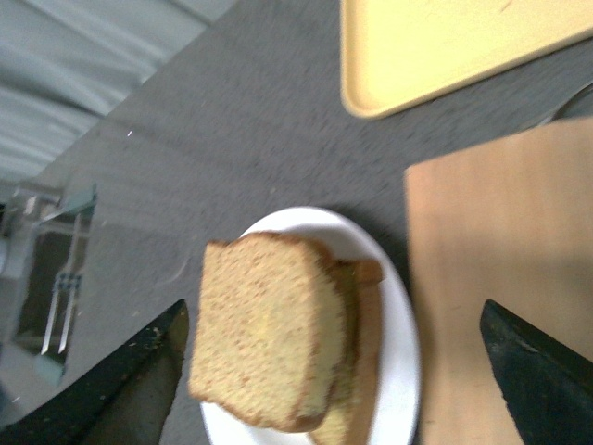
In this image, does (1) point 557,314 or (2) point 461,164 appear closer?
(1) point 557,314

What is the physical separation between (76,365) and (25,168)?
80.9 cm

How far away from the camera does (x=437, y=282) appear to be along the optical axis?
0.623 feet

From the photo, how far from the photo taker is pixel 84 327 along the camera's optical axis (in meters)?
0.66

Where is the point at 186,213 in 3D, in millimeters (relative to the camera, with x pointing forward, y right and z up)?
(446, -133, 16)

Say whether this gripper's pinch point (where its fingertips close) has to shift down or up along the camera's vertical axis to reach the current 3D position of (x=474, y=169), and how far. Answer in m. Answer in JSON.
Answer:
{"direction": "up", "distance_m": 0.052}

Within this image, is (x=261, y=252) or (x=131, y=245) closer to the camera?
(x=261, y=252)

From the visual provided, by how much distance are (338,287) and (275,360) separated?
48 mm

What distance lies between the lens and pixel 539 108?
0.593 ft

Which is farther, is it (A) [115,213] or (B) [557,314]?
(A) [115,213]

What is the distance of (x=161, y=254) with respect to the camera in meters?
0.48

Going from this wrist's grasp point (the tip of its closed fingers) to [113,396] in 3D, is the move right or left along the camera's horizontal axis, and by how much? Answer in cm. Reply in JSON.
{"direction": "left", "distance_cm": 4.1}

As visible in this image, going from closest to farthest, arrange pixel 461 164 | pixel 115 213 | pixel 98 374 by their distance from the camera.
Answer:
1. pixel 98 374
2. pixel 461 164
3. pixel 115 213

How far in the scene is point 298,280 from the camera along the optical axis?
0.18 metres

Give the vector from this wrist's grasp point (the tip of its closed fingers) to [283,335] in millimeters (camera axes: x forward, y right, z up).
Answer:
(85, -15, -32)

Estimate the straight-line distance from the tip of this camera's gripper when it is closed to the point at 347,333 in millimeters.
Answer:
94

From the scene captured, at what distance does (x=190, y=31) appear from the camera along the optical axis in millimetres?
518

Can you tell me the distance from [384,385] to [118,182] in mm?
613

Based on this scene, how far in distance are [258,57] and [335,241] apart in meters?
0.26

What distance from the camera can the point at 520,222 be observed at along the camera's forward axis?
16.6cm

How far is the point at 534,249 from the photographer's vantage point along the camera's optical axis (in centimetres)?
16.0

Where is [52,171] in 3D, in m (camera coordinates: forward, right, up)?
(1.093, -0.731, 0.165)

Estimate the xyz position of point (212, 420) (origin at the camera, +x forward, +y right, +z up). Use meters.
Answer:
(0.295, -0.068, -0.155)

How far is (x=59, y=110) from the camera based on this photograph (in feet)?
2.58

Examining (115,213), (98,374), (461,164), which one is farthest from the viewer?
(115,213)

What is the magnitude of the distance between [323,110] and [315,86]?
2.9cm

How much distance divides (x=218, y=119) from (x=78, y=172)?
63.1 cm
